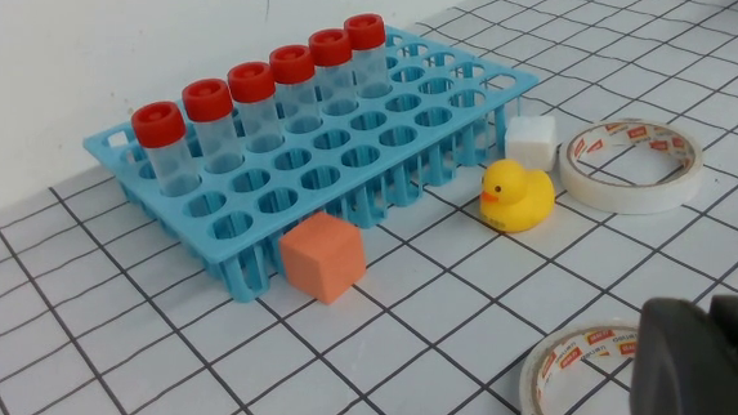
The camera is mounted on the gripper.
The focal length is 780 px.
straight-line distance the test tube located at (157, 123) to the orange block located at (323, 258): 12.3 cm
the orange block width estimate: 5.2 cm
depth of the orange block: 43.7 cm
